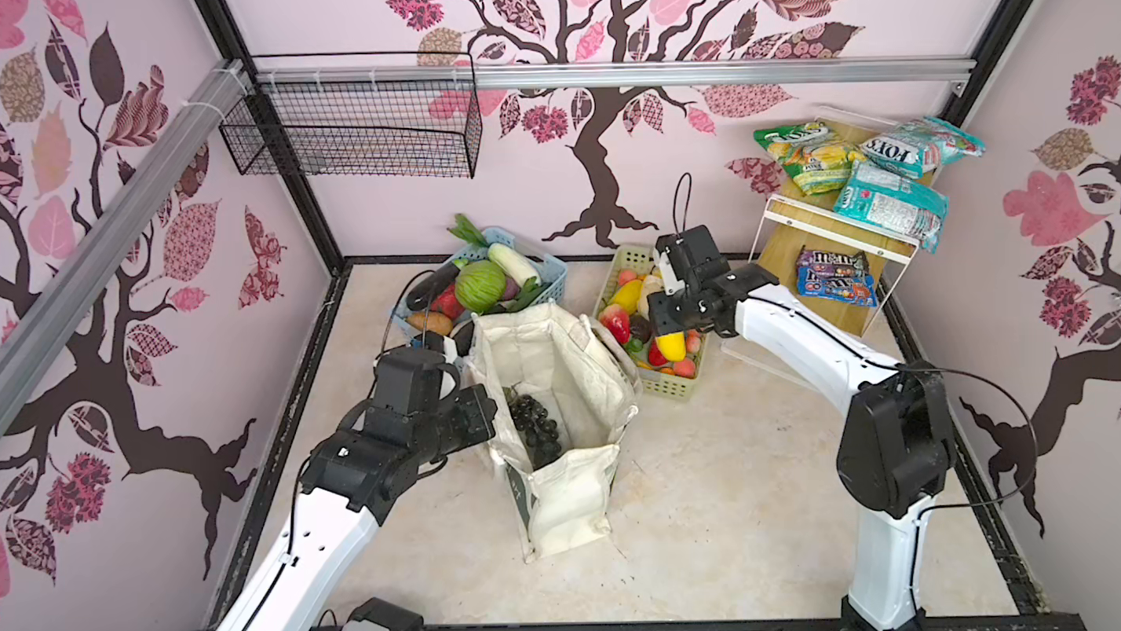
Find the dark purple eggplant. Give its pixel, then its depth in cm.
(419, 298), 104.6 cm
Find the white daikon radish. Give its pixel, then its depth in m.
(520, 269), 1.144 m
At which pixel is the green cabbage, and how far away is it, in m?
(480, 283), 1.037 m
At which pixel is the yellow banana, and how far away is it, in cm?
(626, 297), 110.3 cm
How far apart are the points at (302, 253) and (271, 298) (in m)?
0.16
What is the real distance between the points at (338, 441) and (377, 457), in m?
0.04
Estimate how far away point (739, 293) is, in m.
0.66
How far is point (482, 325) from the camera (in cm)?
82.6
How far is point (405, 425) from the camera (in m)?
0.55
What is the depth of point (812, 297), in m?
0.94
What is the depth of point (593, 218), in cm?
121.0
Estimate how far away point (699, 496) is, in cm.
90.4
